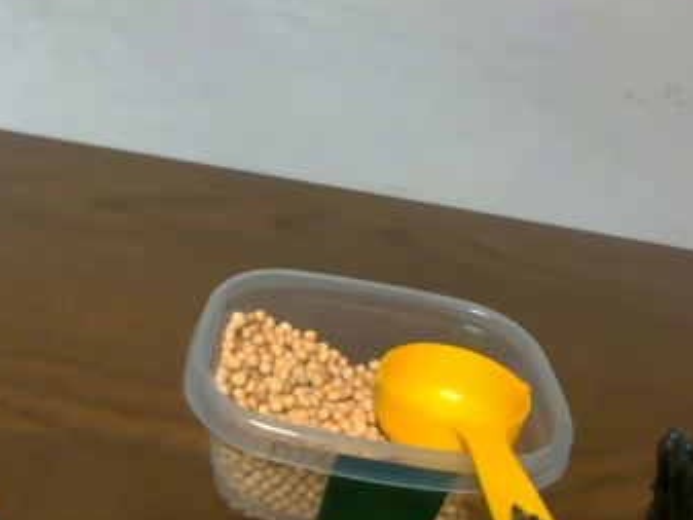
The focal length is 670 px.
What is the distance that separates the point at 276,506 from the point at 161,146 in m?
0.41

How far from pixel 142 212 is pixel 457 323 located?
0.915ft

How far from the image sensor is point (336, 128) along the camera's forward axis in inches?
23.73

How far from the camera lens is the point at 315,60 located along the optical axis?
0.57 metres

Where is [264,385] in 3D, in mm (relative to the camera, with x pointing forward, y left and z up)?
(281, 35, -53)

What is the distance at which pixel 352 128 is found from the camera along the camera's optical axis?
604 millimetres

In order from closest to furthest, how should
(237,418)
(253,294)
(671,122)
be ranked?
(237,418), (253,294), (671,122)

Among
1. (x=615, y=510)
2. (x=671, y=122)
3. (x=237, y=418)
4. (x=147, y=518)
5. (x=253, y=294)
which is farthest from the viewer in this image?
(x=671, y=122)

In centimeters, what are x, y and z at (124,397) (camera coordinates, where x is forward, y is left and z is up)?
(33.1, 11.4, -7.0)

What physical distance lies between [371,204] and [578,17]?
0.23 meters

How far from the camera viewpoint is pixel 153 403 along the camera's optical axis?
33.2 centimetres

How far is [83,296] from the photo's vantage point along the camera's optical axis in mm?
397

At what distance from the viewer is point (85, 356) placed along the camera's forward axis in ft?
1.15

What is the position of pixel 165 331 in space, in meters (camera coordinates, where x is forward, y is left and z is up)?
(0.384, 0.106, -0.042)

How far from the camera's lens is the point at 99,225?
0.47 m

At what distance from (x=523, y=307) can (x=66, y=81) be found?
423mm

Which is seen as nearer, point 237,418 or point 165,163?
point 237,418

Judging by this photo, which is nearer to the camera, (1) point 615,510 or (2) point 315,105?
(1) point 615,510

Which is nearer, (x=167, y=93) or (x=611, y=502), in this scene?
(x=611, y=502)

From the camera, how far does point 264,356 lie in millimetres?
298

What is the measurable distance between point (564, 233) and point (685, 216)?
126 millimetres

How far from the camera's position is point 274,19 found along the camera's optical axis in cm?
55.5

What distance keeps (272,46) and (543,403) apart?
0.40 meters
